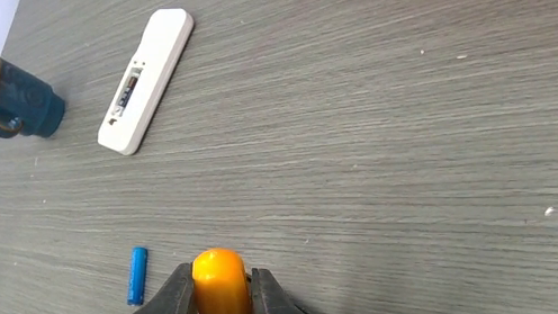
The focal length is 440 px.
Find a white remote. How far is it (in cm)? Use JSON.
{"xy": [167, 33], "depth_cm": 36.9}
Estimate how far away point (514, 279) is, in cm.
18.1
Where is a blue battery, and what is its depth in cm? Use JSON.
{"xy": [138, 256], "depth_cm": 32.4}
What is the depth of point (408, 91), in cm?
23.4
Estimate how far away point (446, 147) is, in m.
0.21
